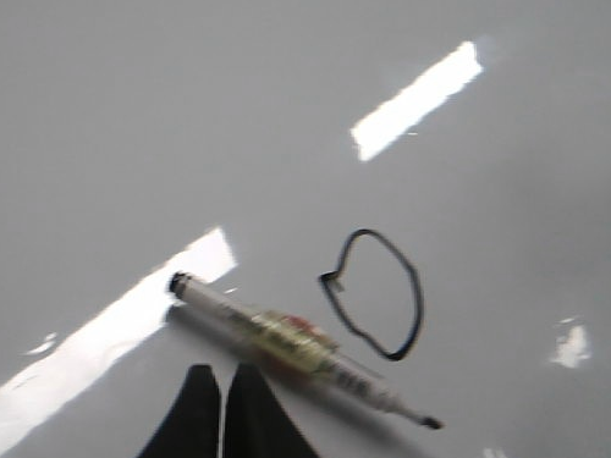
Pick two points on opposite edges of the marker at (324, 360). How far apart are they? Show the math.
Physical size ≈ 14.1 cm
Opposite edges: (183, 272), (435, 429)
Size in the image = √((435 - 183)² + (429 - 272)²) = 297 px
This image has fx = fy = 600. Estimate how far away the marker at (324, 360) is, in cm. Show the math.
Depth = focal length · physical size / size in the image = 600 · 14.1 / 297 = 28.5 cm
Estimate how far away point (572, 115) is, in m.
0.457
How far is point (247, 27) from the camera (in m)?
0.446
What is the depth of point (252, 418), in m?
0.088
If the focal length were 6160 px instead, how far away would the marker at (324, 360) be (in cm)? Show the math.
Depth = focal length · physical size / size in the image = 6160 · 14.1 / 297 = 292.4 cm
